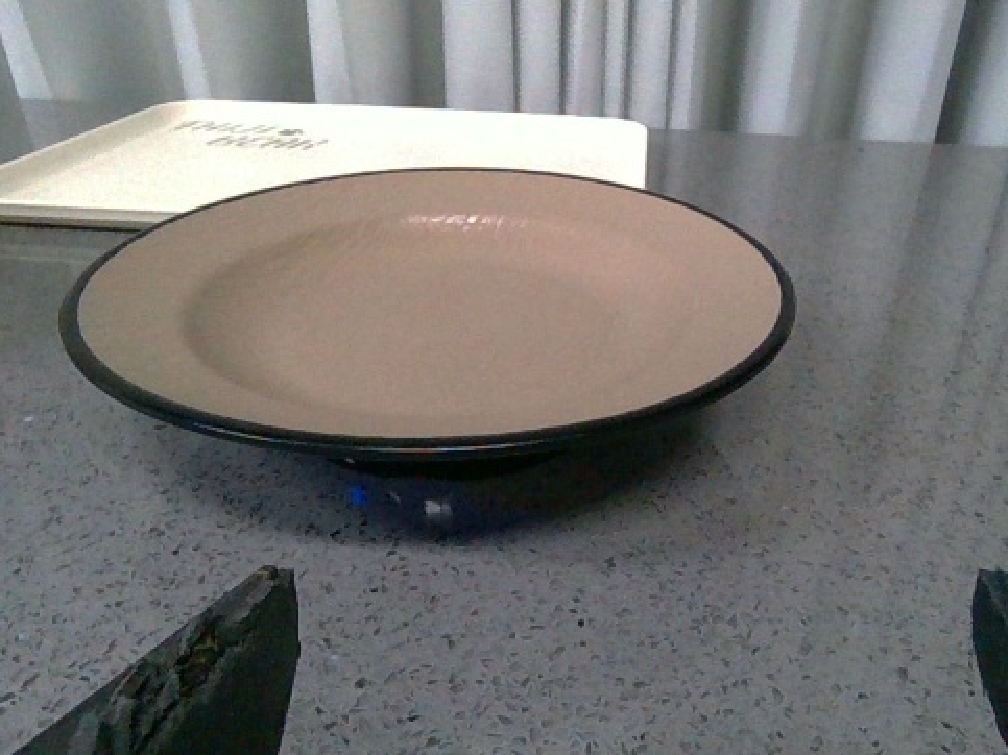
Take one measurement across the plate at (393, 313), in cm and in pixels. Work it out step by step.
Real size ≈ 20.6 cm
Edge pixels: (61, 314), (794, 314)
Size in the image = 794 - 61 = 733 px
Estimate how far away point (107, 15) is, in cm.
71.9
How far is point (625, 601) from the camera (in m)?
0.207
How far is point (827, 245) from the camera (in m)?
0.447
